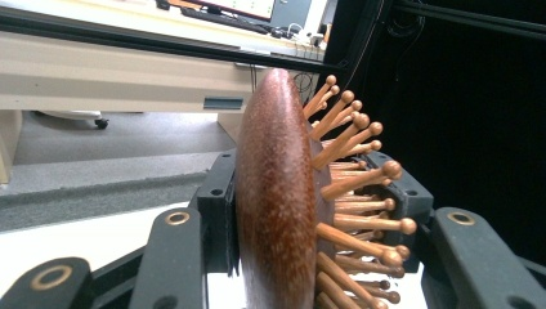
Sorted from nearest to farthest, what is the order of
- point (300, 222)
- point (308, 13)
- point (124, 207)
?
point (300, 222) → point (124, 207) → point (308, 13)

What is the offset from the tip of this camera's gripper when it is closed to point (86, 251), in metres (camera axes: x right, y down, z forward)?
(-0.221, 0.103, 0.200)

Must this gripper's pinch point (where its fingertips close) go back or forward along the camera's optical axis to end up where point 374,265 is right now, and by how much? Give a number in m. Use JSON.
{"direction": "back", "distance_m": 0.031}

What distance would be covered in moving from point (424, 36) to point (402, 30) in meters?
0.096

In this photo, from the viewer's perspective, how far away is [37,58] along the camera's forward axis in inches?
38.49

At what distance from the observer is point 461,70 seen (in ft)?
3.542

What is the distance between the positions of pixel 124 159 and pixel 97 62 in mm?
544

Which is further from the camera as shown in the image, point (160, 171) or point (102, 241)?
point (160, 171)

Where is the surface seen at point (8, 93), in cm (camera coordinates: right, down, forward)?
(-95.2, -21.9, 99.7)

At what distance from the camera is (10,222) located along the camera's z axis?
986mm

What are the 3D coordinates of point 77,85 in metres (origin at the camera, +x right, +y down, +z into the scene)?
(-0.769, -0.270, 1.088)

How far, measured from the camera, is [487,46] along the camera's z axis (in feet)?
3.258

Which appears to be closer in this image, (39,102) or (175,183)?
(39,102)

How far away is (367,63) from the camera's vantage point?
127.2 cm

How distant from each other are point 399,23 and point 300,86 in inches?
23.04

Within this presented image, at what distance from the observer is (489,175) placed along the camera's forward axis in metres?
1.039

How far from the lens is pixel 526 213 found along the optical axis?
95.8cm

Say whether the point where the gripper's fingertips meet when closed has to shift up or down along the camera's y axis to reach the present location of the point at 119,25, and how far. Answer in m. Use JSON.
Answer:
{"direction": "up", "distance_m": 0.472}

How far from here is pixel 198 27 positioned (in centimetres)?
115.3

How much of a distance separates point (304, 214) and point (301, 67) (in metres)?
1.178

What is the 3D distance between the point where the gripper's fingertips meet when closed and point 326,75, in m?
1.246

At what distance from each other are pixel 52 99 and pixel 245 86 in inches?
32.12

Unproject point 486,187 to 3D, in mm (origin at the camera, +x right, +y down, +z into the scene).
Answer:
(807, 125, 1053)

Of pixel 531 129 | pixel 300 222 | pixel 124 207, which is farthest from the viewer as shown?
pixel 124 207

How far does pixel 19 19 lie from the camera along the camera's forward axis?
2.201 feet

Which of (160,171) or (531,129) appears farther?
(160,171)

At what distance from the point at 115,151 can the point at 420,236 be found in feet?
5.456
